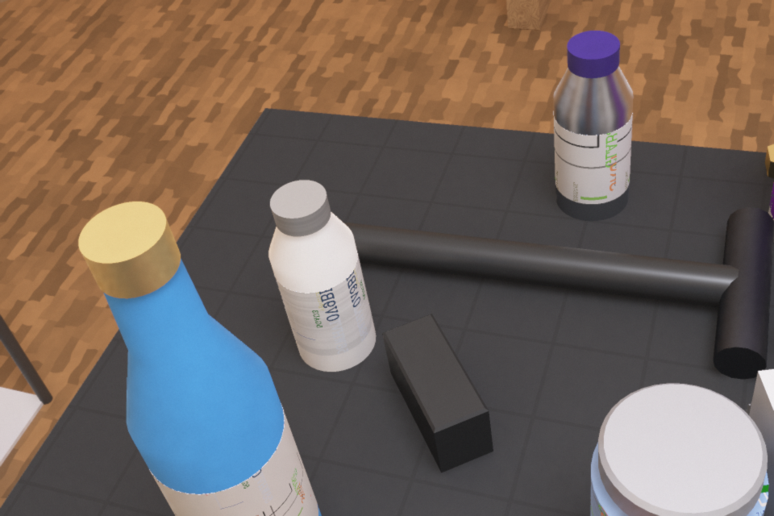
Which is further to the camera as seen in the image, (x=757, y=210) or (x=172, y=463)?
(x=757, y=210)

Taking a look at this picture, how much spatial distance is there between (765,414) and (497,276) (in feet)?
0.754

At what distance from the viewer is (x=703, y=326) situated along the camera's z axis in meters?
0.552

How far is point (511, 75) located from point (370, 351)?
1.683m

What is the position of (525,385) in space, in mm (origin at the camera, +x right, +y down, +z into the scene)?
(77, 72, 541)

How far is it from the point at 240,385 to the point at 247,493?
0.167 ft

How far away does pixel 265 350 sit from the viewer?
587mm

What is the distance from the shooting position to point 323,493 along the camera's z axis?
1.673 ft

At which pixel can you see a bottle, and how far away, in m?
(320, 279), 0.514 m

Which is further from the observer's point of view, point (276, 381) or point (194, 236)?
point (194, 236)

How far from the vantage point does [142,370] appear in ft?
1.161

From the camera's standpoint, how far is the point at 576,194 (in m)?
0.614

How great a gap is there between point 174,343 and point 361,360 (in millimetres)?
236

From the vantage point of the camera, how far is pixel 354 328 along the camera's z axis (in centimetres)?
55.0

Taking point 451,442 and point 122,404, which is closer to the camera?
point 451,442

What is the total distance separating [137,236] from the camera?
32.1cm

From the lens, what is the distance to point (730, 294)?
21.09 inches

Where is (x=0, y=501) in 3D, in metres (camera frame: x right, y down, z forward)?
(-0.616, 0.389, 1.539)
